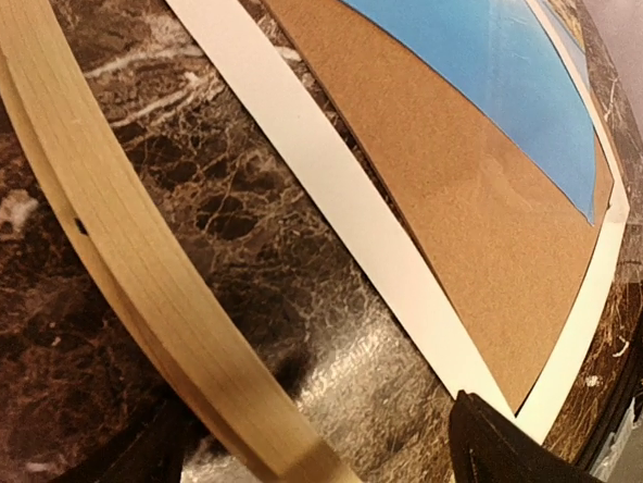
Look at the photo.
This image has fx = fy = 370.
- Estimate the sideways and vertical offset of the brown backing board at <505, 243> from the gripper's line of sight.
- right by 10 cm; up by 1 cm
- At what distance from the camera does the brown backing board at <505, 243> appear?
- 18 cm
